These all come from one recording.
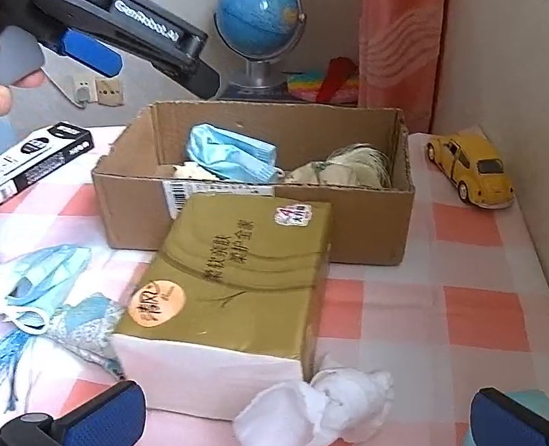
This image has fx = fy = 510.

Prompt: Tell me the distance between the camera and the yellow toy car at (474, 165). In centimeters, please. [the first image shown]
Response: 41.8

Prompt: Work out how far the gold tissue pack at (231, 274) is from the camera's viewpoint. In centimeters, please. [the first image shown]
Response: 26.5

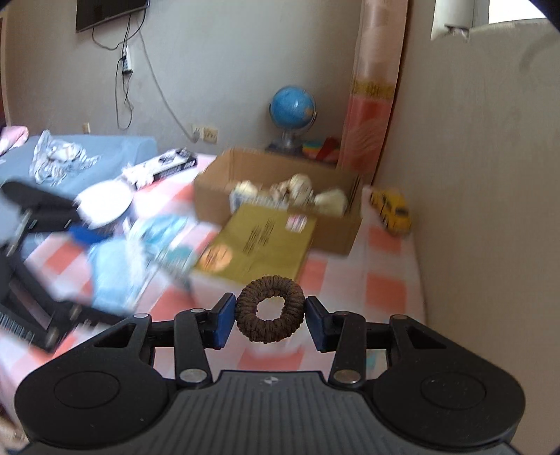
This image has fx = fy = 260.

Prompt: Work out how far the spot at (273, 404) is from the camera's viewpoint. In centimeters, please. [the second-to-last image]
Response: 19.9

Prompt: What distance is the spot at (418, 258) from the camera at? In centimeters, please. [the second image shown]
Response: 35.9

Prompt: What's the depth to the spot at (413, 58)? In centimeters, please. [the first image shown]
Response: 87.1

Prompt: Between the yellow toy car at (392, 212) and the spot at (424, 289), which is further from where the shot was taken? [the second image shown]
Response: yellow toy car at (392, 212)

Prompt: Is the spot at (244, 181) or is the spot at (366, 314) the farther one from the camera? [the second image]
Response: spot at (244, 181)

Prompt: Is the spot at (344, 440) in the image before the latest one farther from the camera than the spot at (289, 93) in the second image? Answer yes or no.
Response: No

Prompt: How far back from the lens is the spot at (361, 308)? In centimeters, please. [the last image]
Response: 28.2

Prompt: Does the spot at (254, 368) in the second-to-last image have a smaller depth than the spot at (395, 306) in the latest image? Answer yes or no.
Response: Yes

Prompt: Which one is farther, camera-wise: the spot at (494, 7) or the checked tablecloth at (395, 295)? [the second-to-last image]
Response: spot at (494, 7)

